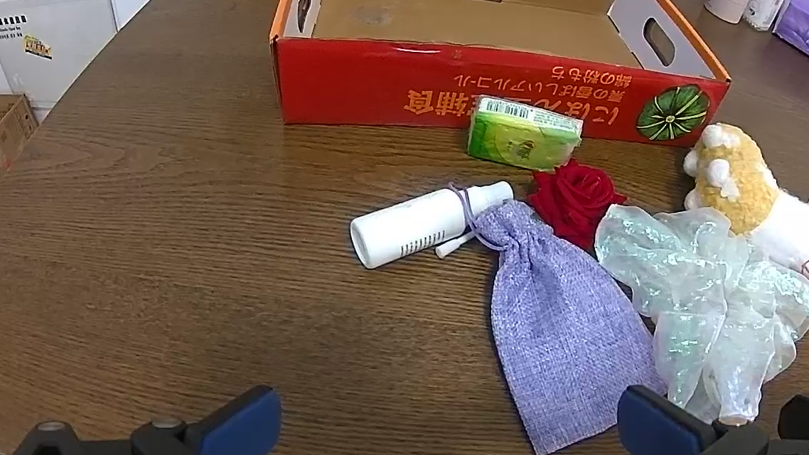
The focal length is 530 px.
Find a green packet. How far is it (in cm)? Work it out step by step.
Location: (527, 136)
Edge pixels: (470, 124), (575, 147)
Apparent size = √((575 - 470)² + (147 - 124)²) = 107 px
Real size ≈ 6.7 cm
Distance from the camera = focal length · real size / apparent size = 530 · 6.7 / 107 = 33.2 cm
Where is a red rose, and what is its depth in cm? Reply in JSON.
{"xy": [571, 197], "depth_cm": 30.0}
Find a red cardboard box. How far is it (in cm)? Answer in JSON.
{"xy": [393, 28], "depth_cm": 45.0}
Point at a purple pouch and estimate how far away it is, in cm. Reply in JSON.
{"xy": [804, 24], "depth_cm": 58.5}
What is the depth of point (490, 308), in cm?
29.0
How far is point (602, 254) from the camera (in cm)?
28.9
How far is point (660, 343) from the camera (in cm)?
26.2
